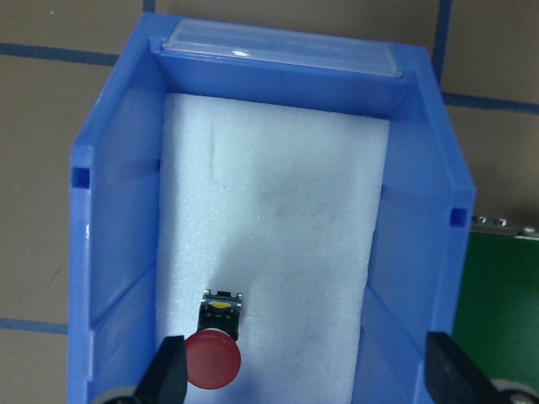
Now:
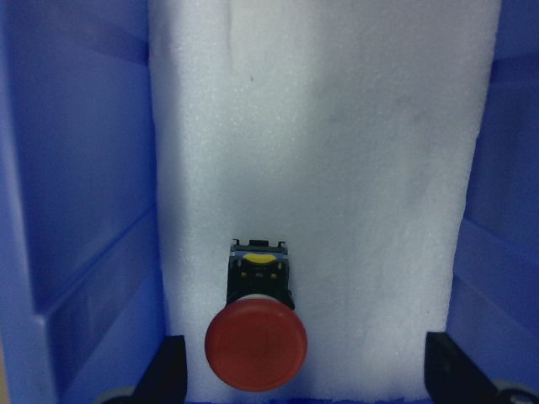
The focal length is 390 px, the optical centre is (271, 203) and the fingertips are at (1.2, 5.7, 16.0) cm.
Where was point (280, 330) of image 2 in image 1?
[224, 351]
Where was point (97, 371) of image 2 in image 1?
[112, 370]
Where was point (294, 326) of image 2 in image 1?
[233, 350]
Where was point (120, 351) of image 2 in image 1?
[125, 360]
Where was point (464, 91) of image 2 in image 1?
[364, 202]
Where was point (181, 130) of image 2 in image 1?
[176, 216]
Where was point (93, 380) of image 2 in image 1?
[110, 375]
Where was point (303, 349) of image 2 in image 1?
[238, 365]
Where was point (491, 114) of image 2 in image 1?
[381, 218]
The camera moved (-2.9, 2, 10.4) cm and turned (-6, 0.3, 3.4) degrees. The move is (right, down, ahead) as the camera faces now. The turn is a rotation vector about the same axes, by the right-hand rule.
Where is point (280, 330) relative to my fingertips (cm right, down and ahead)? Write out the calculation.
In image 1: (224, 351)
Lens distortion: small
Without the rotation = (224, 351) rotated by (6, -0.3, -3.4) degrees = (231, 308)
Disparity in x = 231 - 280 = -49 px
Pixels from centre = 231 - 271 = -40 px
Depth = (focal length * move right - pixels from centre * move ahead) / disparity = (390 * (-2.9) - (-40) * 10.4) / (-49) = (-1131 - (-416)) / (-49) = -715 / (-49) = 14.6 cm
Right of the camera = (x - centre x) * depth / focal length = (280 - 271) * 14.6 / 390 = 0.3 cm
Down from the camera = (y - centre y) * depth / focal length = (330 - 203) * 14.6 / 390 = 4.8 cm
From the fingertips = (right, down, depth) - fingertips = (0.3, 4.8, 14.6) - (1.2, 5.7, 16.0) = (-0.9, -0.9, -1.4) cm
Between the fingers? maybe
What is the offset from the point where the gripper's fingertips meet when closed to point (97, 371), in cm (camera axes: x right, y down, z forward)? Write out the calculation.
In image 1: (112, 370)
Lens distortion: small
Without the rotation = (112, 370) rotated by (6, -0.3, -3.4) degrees = (125, 333)
Disparity in y = 333 - 371 = -38 px
Pixels from centre = 333 - 203 = 130 px
Depth = (focal length * move down - pixels from centre * move ahead) / disparity = (390 * 2 - 130 * 10.4) / (-38) = (780 - 1352) / (-38) = -572 / (-38) = 15.1 cm
Right of the camera = (x - centre x) * depth / focal length = (97 - 271) * 15.1 / 390 = -6.7 cm
Down from the camera = (y - centre y) * depth / focal length = (371 - 203) * 15.1 / 390 = 6.5 cm
From the fingertips = (right, down, depth) - fingertips = (-6.7, 6.5, 15.1) - (1.2, 5.7, 16.0) = (-7.9, 0.8, -0.9) cm
Between the fingers? no
